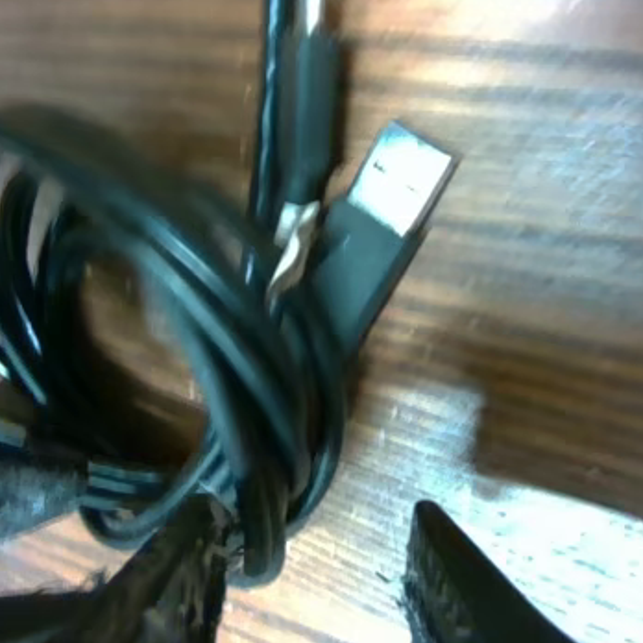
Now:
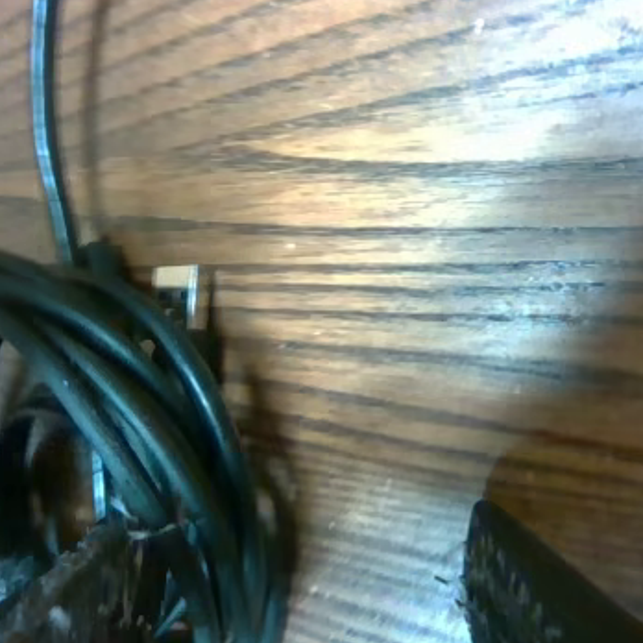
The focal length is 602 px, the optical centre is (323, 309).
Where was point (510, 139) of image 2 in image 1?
out of view
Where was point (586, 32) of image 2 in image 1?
out of view
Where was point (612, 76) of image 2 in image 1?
out of view
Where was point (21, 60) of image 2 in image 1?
out of view
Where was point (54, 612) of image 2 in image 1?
on the gripper
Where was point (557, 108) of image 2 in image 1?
out of view
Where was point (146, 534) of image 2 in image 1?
on the gripper
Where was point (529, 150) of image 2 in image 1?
out of view
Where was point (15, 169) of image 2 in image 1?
out of view
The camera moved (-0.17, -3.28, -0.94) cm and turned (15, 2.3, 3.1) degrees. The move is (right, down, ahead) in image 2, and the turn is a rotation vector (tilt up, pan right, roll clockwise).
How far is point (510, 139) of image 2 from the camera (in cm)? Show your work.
Match in image 1: out of view, so can't triangulate
Depth: about 9.2 cm
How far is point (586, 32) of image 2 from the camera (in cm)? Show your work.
Match in image 1: out of view, so can't triangulate
Depth: about 8.6 cm
